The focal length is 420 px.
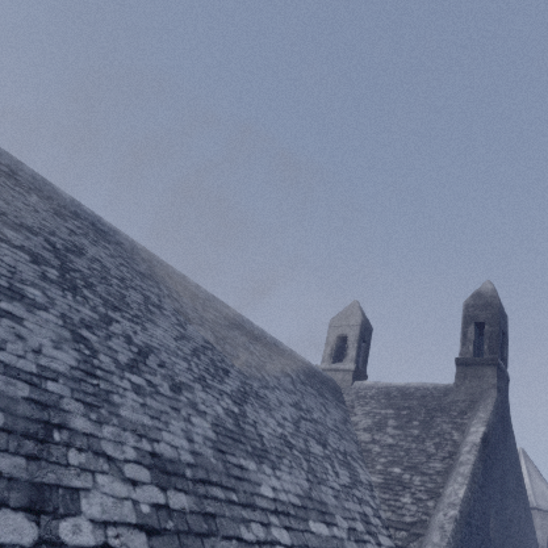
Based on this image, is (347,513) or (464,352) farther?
(464,352)

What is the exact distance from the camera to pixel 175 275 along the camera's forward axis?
38.4 ft

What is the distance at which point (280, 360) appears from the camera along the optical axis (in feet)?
42.5

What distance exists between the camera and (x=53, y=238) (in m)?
7.64

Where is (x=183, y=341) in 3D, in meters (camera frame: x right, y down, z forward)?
(-1.74, 1.36, 8.10)

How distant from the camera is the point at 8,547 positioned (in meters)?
2.73

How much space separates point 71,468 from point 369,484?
821 cm

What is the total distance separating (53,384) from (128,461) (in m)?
1.13

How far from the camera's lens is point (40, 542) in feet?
9.54

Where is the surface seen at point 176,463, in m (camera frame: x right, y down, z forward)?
(-1.15, 2.28, 4.83)

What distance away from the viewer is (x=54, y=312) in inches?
218

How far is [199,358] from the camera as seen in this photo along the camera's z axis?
26.1 feet

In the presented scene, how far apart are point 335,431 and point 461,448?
329cm

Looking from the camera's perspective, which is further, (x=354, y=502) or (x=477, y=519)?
(x=477, y=519)

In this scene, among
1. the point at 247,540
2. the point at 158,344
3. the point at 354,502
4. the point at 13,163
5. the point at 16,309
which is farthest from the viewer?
the point at 13,163

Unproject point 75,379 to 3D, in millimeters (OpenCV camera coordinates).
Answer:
(-2231, 1220, 4699)

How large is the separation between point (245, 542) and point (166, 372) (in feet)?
9.11

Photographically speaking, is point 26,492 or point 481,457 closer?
point 26,492

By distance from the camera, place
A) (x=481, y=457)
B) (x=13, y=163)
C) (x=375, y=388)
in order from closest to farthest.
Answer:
(x=13, y=163) < (x=481, y=457) < (x=375, y=388)

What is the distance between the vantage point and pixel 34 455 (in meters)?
3.48

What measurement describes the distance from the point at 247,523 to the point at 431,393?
11.1 metres

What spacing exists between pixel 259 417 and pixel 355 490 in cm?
295

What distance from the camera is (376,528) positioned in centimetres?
787
